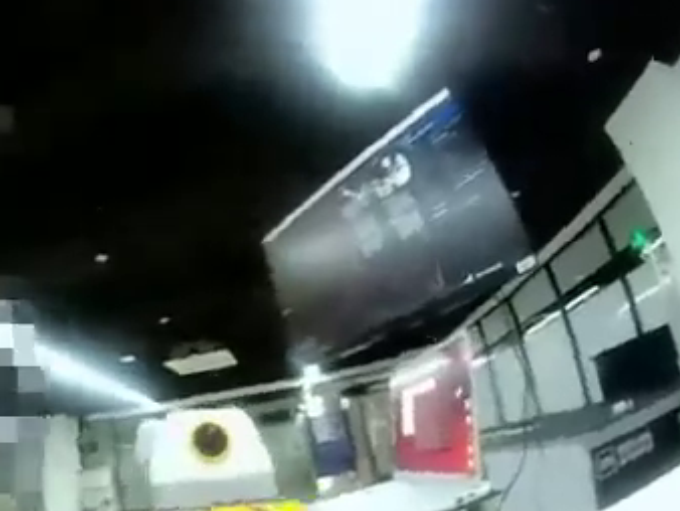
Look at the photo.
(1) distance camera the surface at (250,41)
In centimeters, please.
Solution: 181.2 centimeters
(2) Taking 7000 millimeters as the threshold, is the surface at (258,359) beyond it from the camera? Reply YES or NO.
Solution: NO
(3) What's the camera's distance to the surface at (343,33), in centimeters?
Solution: 187.4 centimeters
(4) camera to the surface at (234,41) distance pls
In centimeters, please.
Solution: 179.6 centimeters
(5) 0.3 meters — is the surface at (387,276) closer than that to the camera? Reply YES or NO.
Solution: NO
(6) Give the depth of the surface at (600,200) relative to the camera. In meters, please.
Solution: 3.447 meters
